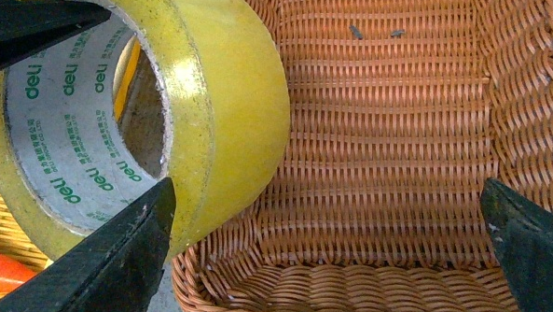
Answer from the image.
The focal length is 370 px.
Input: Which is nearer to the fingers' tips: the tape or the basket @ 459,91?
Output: The tape
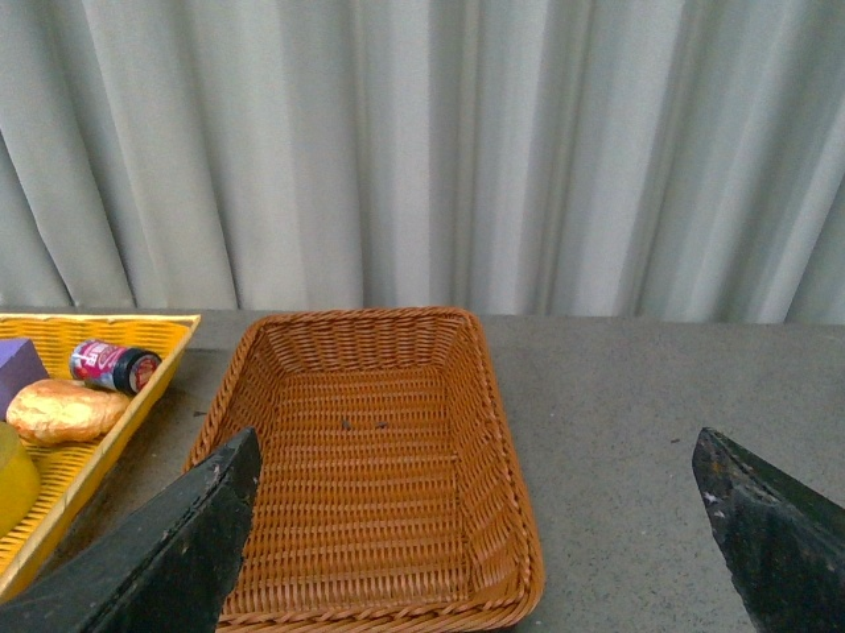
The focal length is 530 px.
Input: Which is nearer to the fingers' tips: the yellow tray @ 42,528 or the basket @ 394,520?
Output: The basket
